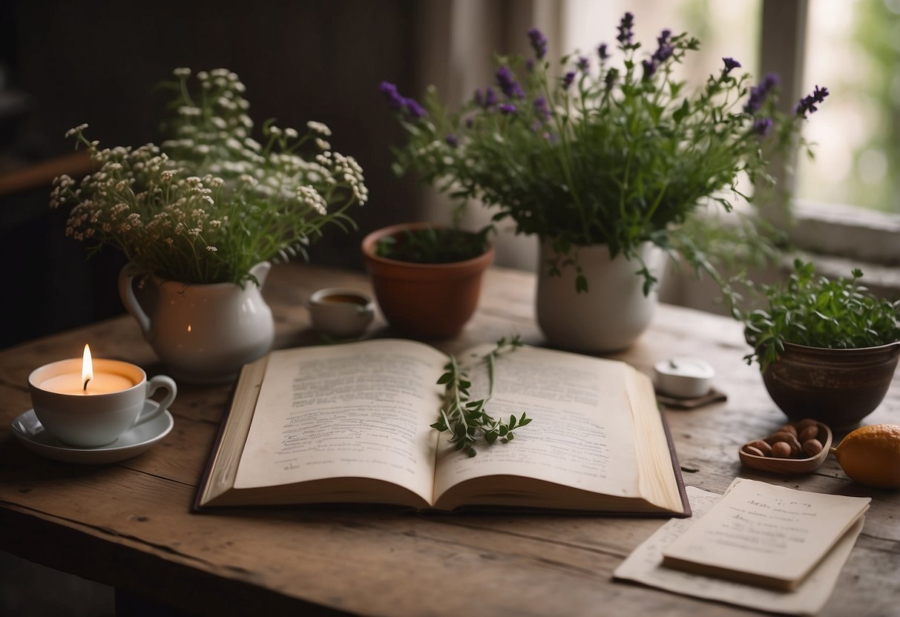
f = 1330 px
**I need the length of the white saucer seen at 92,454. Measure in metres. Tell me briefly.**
close to 0.130 metres

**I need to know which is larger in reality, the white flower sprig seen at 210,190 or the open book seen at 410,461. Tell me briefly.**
The open book comes out bigger.

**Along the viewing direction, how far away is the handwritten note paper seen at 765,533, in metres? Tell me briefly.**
It's 1.037 metres away.

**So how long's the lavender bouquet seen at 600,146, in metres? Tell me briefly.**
I make the lavender bouquet seen at 600,146 about 0.408 metres.

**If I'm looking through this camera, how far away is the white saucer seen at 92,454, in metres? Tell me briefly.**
Maybe 1.127 metres.

